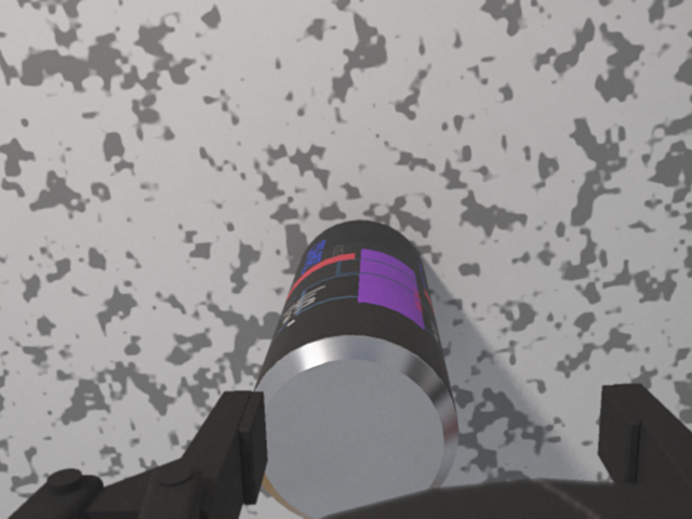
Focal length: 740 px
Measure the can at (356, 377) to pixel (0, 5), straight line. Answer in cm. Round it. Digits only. 21
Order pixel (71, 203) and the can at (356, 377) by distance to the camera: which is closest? can at (356, 377)
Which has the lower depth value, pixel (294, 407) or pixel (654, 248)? pixel (294, 407)
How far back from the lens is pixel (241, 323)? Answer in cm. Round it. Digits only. 31
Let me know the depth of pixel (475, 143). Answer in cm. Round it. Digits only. 29
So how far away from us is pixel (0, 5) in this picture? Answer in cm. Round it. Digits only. 28
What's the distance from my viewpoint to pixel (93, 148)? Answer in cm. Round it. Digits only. 30
